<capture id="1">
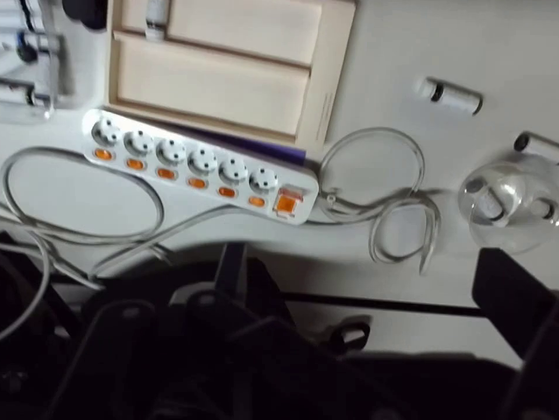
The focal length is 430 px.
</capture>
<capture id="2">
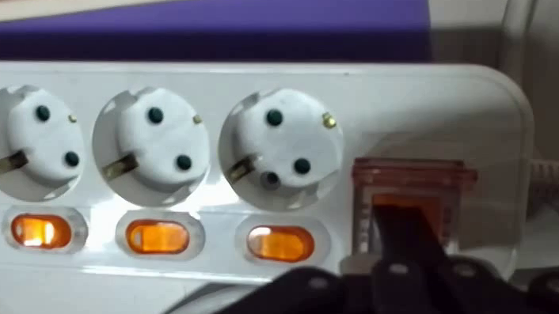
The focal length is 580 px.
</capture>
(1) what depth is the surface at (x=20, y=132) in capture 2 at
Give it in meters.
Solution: 0.209 metres
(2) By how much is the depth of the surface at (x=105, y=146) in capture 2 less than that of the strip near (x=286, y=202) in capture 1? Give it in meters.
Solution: 0.380 metres
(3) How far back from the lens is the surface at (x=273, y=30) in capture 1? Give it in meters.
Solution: 0.531 metres
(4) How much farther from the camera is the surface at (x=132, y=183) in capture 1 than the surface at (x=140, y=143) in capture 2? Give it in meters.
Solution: 0.404 metres
